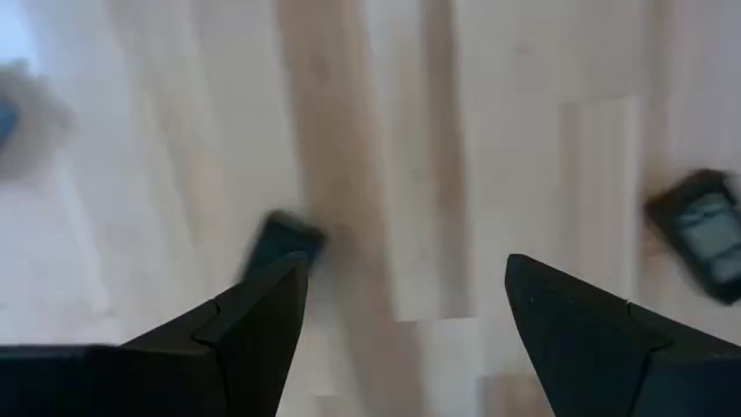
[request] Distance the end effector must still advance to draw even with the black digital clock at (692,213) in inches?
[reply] 2.9
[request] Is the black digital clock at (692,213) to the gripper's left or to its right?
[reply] right
